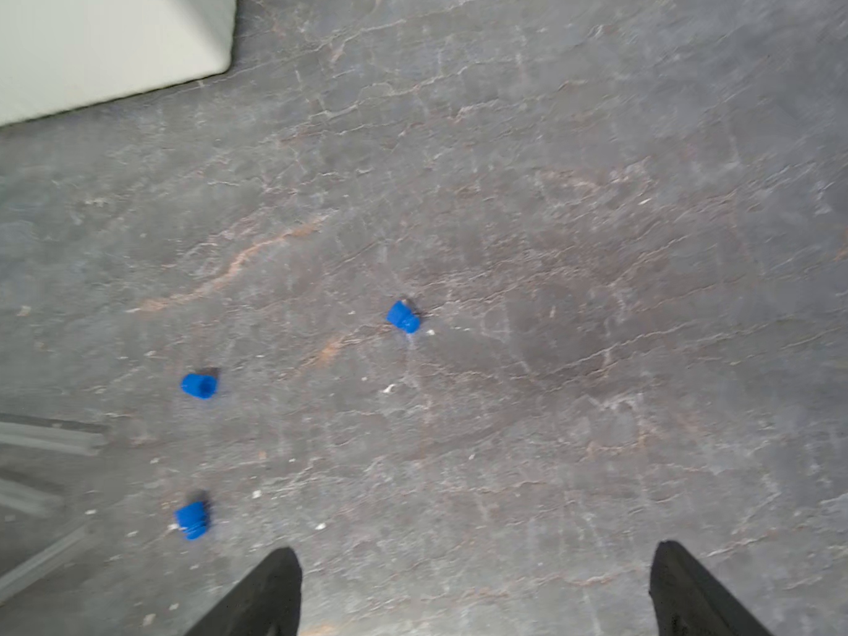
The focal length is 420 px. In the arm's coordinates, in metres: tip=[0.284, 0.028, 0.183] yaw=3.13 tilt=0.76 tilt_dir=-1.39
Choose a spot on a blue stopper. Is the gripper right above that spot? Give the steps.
Blue stopper: at (403, 318)
Spot straight below the gripper: (520, 515)
Error right in the picture ≈ -0.077 m
Error up in the picture ≈ 0.119 m
Picture right, in the arm's axes = (cos(yaw), sin(yaw)) = (cos(3.13), sin(3.13)) = (-1.000, 0.012)
Picture up, in the arm's axes = (-sin(yaw), cos(yaw)) = (-0.012, -1.000)
Move = error right × picture right + error up × picture up = -0.077 × (-1.000, 0.012) + 0.119 × (-0.012, -1.000) = (0.076, -0.120) m
Target = tip + move = (0.284, 0.028) + (0.076, -0.120) = (0.360, -0.092) m
Length of the move = √(0.076² + (-0.120)²) = 0.142 m
Lined up (within 0.02 m)? 0.142 ≥ 0.02, so no
